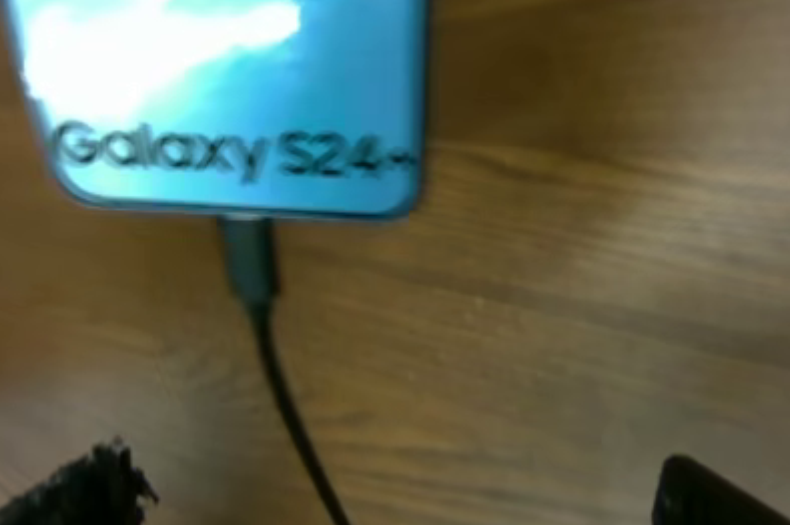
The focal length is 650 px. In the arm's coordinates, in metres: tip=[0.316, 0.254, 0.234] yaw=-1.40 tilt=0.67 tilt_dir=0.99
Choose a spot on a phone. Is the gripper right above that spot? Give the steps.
Phone: at (215, 9)
Going straight down, the gripper lands at: (663, 327)
Offset right in the picture ≈ -0.032 m
Offset up in the picture ≈ 0.074 m
Picture right, in the arm's axes = (cos(yaw), sin(yaw)) = (cos(-1.40), sin(-1.40)) = (0.170, -0.985)
Picture up, in the arm's axes = (-sin(yaw), cos(yaw)) = (0.985, 0.170)
Move = offset right × picture right + offset up × picture up = -0.032 × (0.170, -0.985) + 0.074 × (0.985, 0.170) = (0.067, 0.044) m
New position = tip + move = (0.316, 0.254) + (0.067, 0.044) = (0.383, 0.298) m
Distance to move = √(0.067² + 0.044²) = 0.080 m
Lined up (within 0.02 m)? 0.080 ≥ 0.02, so no
